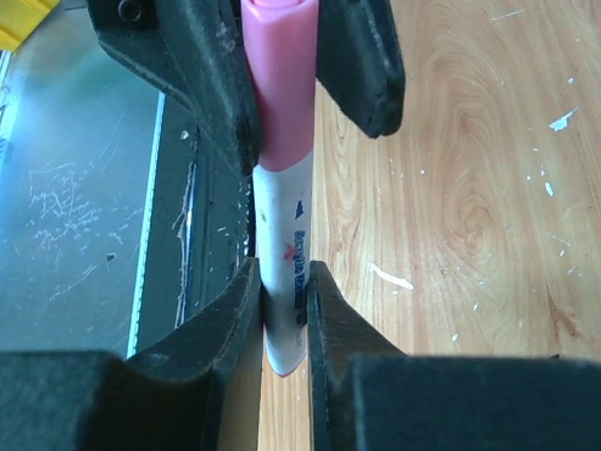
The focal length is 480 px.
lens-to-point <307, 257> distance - 4.5 inches
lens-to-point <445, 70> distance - 13.0 inches
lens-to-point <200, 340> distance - 3.4 inches
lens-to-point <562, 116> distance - 10.8 inches
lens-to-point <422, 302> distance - 11.3 inches
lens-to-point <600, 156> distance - 10.1 inches
